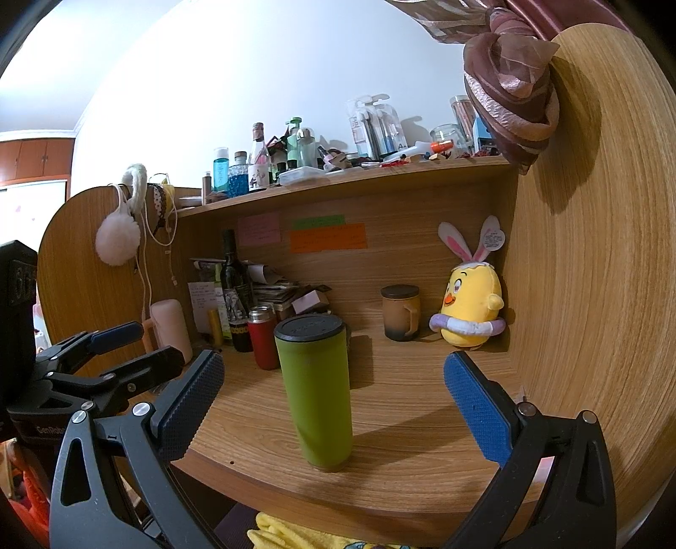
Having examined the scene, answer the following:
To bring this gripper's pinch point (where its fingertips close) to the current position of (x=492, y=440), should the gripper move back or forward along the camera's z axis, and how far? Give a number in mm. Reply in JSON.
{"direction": "back", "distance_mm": 67}

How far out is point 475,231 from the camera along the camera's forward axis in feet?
1.804

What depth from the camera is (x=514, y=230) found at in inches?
15.27

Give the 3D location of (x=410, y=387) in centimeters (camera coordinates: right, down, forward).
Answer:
(13.1, 18.0, 40.5)

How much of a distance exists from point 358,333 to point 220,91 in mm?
956

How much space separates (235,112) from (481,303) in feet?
2.950

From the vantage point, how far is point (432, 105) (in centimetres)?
52.4

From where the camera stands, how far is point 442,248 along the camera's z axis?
0.590 meters

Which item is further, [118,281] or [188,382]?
[118,281]

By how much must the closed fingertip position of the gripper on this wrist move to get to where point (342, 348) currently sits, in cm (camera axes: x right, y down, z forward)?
(0.7, 2.1, 9.4)

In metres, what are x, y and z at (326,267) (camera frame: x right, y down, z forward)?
(-0.017, -0.038, 0.698)

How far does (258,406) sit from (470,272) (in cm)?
46.9

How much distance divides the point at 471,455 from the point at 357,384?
9.62 inches

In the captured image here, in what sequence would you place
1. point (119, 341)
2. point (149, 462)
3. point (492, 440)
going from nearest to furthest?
point (149, 462)
point (492, 440)
point (119, 341)

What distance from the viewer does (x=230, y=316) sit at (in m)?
0.587

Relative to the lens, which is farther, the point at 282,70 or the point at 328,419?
the point at 282,70

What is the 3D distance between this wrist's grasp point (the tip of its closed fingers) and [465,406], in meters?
0.069

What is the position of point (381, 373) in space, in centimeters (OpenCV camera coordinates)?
(9.1, 17.2, 46.3)

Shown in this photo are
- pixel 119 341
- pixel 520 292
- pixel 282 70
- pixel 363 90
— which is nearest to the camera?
pixel 119 341

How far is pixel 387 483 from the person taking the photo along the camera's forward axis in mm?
219

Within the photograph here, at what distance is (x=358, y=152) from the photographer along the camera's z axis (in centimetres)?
57.1

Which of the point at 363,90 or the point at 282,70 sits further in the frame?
the point at 282,70

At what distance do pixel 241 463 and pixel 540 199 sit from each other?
0.529 meters

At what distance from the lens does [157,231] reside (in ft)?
1.768

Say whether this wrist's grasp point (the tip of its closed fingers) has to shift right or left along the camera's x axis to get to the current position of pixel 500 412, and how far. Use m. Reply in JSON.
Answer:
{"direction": "right", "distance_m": 0.052}

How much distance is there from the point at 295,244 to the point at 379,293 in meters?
0.263

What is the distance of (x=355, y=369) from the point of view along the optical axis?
1.608 ft
